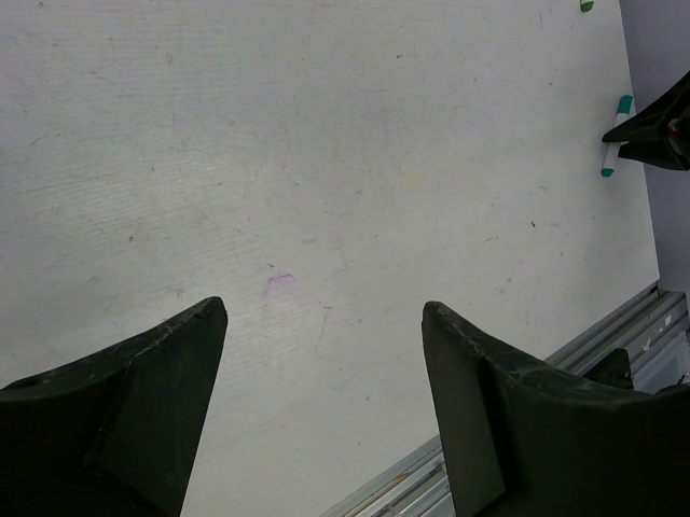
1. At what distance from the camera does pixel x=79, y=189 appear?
About 24.6 cm
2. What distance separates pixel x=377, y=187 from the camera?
About 35.7 cm
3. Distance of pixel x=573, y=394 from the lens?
About 6.8 cm
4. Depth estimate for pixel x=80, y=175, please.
About 24.6 cm
